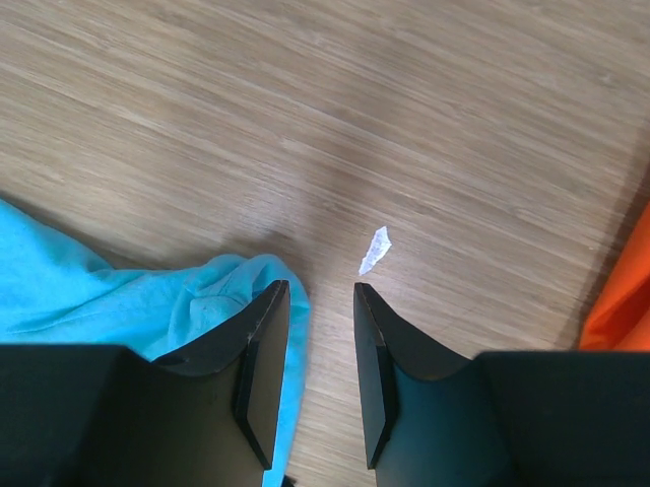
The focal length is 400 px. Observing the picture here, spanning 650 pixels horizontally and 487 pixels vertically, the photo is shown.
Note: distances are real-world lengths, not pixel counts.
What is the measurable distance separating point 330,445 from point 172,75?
22.5 cm

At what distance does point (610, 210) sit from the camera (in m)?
0.205

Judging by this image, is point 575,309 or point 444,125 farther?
point 575,309

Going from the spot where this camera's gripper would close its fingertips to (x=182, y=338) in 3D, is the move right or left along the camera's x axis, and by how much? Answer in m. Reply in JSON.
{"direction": "left", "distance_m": 0.068}

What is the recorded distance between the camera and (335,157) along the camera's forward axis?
20.2 cm

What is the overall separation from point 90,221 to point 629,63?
28.3 cm

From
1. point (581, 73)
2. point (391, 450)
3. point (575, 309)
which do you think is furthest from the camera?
point (575, 309)

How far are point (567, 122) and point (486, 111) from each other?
0.041m

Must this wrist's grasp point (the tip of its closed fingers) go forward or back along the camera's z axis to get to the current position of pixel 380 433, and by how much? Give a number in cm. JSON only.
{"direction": "back", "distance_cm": 7.2}

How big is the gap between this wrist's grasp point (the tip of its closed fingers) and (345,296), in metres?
0.071

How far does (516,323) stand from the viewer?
0.220 meters

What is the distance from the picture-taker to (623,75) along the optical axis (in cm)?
19.1

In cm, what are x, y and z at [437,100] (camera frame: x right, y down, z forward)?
(5.4, -7.0, 19.5)

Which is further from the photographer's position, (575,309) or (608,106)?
(575,309)

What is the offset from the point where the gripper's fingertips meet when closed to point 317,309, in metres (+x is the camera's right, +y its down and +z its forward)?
(-0.002, 0.019, 0.071)

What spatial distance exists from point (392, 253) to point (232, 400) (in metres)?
0.159

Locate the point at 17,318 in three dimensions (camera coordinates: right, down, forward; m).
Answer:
(-0.164, 0.040, 0.209)

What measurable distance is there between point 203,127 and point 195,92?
0.055 feet

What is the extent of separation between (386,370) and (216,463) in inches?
1.29

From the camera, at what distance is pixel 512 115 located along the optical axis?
0.196m

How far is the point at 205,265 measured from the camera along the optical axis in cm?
20.2

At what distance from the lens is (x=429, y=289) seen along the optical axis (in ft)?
0.710

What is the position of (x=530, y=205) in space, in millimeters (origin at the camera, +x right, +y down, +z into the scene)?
(106, -20, 206)

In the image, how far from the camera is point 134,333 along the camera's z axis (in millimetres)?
207

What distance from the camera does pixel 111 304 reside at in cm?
20.2

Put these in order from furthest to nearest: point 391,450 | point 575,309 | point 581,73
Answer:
point 575,309 > point 581,73 > point 391,450

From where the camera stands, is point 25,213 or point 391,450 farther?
point 25,213
